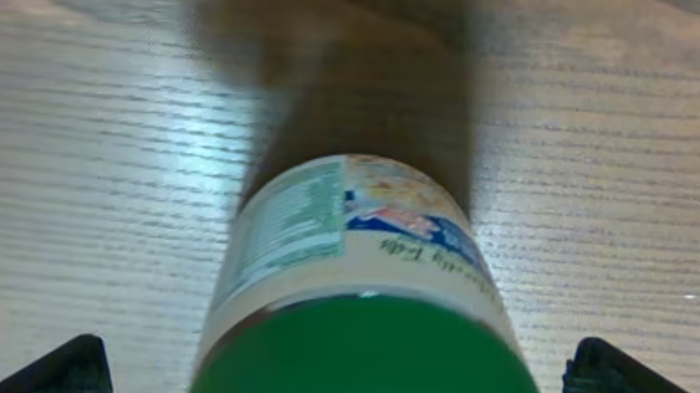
how far is the hand from the green-lidded jar at the finger tips
Answer in millimeters.
Answer: 15
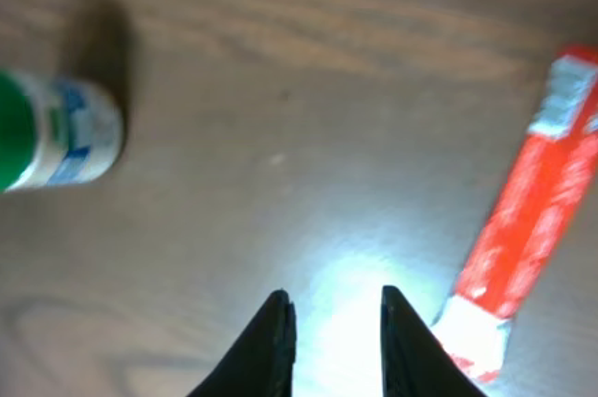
how far is the hand from the green-lidded jar at the finger tips
Answer in millimeters.
Answer: 208
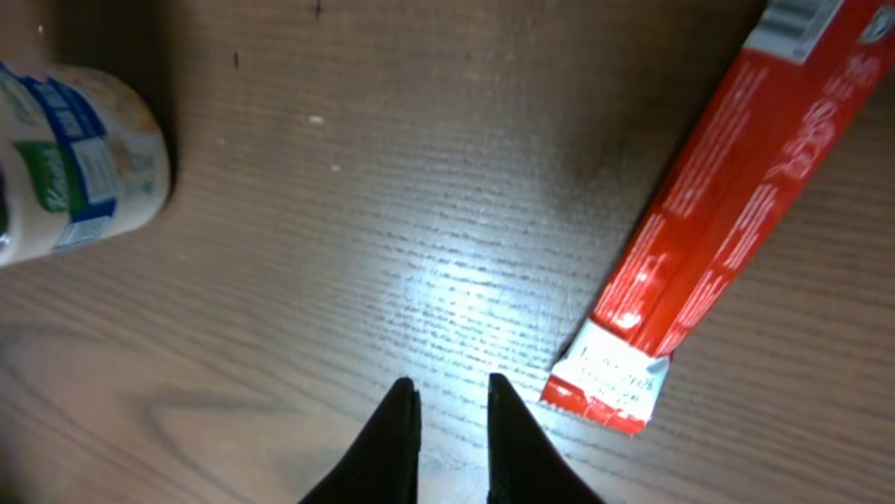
how far is the hand from the barcode at <793, 23> at the finger tips
Answer in millimeters.
Answer: 120
